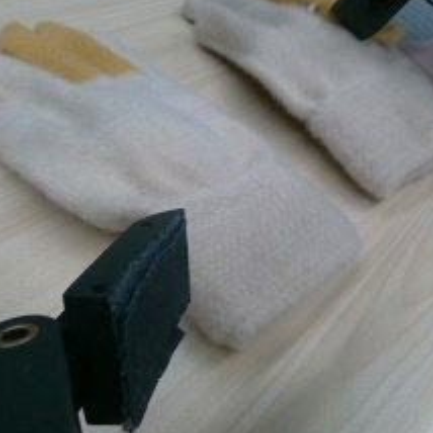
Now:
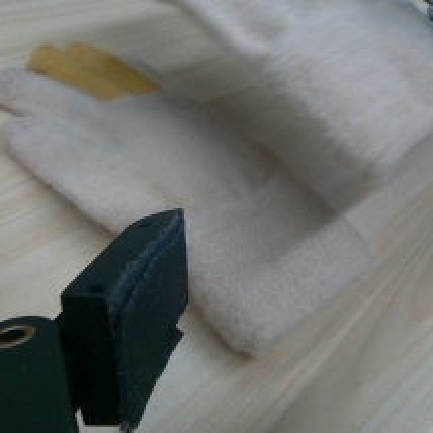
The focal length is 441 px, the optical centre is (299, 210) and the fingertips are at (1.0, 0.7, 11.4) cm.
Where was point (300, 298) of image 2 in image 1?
[284, 287]
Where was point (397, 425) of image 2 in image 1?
[387, 417]
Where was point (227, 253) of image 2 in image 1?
[206, 241]
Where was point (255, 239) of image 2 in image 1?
[237, 226]
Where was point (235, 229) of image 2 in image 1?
[215, 216]
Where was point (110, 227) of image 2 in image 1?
[81, 216]
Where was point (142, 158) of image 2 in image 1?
[115, 143]
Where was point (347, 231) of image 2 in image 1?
[333, 215]
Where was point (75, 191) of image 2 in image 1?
[43, 178]
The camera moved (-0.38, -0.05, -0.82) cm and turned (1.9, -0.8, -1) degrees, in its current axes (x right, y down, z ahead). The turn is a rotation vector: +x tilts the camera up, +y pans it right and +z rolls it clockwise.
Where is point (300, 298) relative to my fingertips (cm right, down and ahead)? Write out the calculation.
Match in image 1: (284, 287)
Lens distortion: small
Corrected for the turn = (284, 287) rotated by (-1.9, 0.8, 1) degrees = (289, 302)
Disparity in x = 289 - 300 = -11 px
Pixels from centre = 289 - 299 = -10 px
Depth = (focal length * move right - pixels from centre * move ahead) / disparity = (441 * (-0.38) - (-10) * (-0.82)) / (-11) = (-167.58 - 8.2) / (-11) = -175.78 / (-11) = 16.0 cm
Right of the camera = (x - centre x) * depth / focal length = (300 - 299) * 16.0 / 441 = 0.0 cm
Down from the camera = (y - centre y) * depth / focal length = (298 - 210) * 16.0 / 441 = 3.2 cm
From the fingertips = (right, down, depth) - fingertips = (0.0, 3.2, 16.0) - (1.0, 0.7, 11.4) = (-1.0, 2.5, 4.6) cm
Is that point where the fingertips would close? no
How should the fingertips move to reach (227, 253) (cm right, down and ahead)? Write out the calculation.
Match in image 1: (206, 241)
Lens distortion: small
Corrected for the turn = (206, 241) rotated by (-1.9, 0.8, 1) degrees = (212, 254)
Disparity in x = 212 - 227 = -15 px
Pixels from centre = 212 - 299 = -87 px
Depth = (focal length * move right - pixels from centre * move ahead) / disparity = (441 * (-0.38) - (-87) * (-0.82)) / (-15) = (-167.58 - 71.34) / (-15) = -238.92 / (-15) = 15.9 cm
Right of the camera = (x - centre x) * depth / focal length = (227 - 299) * 15.9 / 441 = -2.6 cm
Down from the camera = (y - centre y) * depth / focal length = (253 - 210) * 15.9 / 441 = 1.6 cm
From the fingertips = (right, down, depth) - fingertips = (-2.6, 1.6, 15.9) - (1.0, 0.7, 11.4) = (-3.6, 0.9, 4.5) cm
Is that point where the fingertips would close? no
